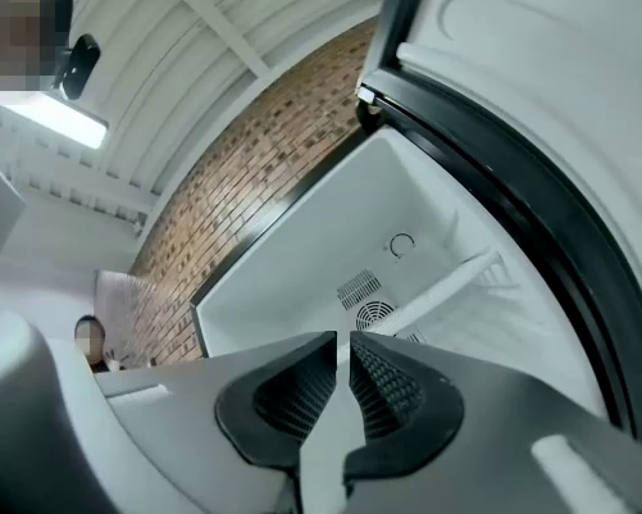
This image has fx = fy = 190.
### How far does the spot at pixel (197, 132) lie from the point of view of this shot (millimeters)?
1360 millimeters.

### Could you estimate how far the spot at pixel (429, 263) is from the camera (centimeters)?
30.9 centimeters.

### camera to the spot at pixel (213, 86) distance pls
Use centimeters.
110.5 centimeters.

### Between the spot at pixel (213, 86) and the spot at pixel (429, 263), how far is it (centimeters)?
189.5 centimeters.

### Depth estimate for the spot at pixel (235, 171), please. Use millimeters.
896 millimeters.

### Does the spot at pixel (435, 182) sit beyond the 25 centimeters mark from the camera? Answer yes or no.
No.

